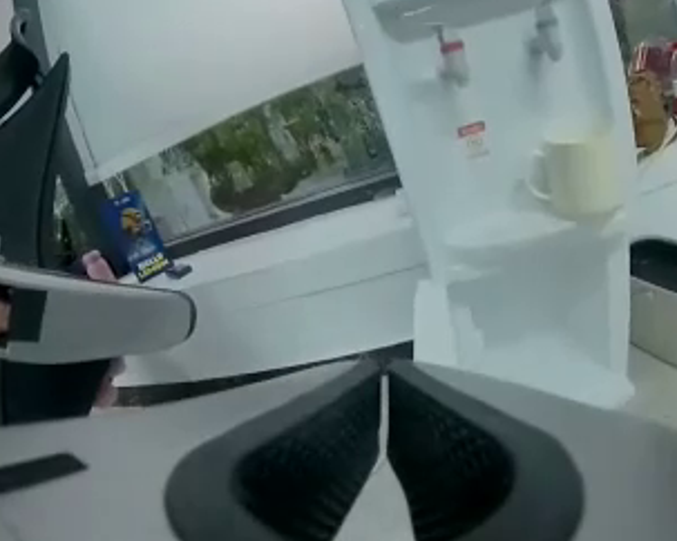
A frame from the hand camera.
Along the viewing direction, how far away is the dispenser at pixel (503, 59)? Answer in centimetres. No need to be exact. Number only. 31
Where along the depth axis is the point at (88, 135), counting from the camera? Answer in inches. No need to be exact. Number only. 43
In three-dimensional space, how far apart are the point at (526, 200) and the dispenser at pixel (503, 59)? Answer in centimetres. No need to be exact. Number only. 18
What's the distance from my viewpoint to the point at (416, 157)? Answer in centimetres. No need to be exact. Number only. 35
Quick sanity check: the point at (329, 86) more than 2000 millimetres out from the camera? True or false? False.
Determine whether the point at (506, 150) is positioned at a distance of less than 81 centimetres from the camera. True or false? True.
